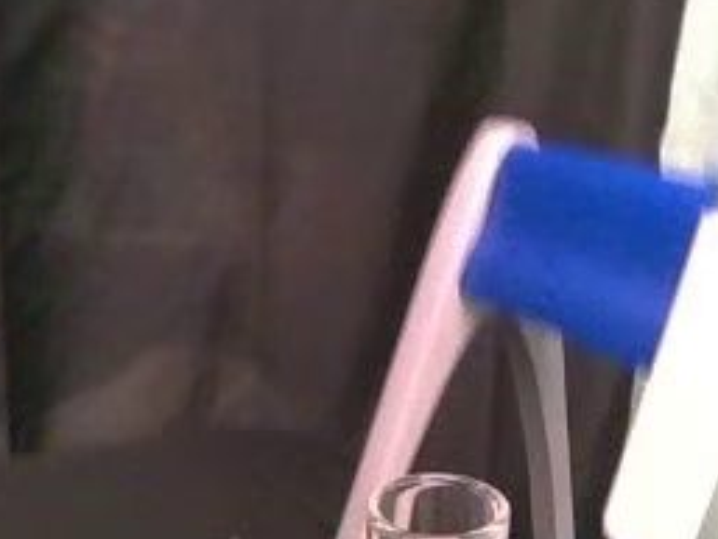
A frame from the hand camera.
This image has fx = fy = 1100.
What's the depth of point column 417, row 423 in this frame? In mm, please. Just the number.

494

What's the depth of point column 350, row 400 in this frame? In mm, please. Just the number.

876

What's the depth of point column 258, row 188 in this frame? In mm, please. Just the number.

808

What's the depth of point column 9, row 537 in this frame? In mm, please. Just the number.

651

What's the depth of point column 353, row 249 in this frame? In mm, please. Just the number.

846

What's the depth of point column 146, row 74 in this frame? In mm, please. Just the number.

750

